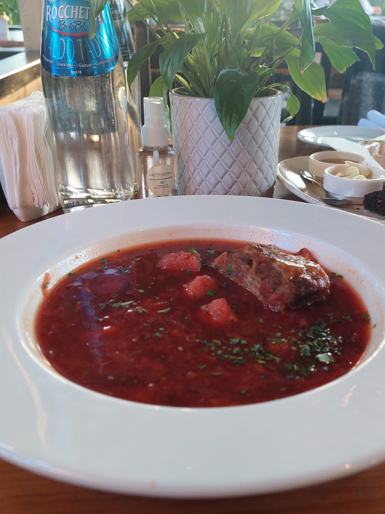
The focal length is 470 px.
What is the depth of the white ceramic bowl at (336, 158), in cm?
54.0
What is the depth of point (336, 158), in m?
0.53
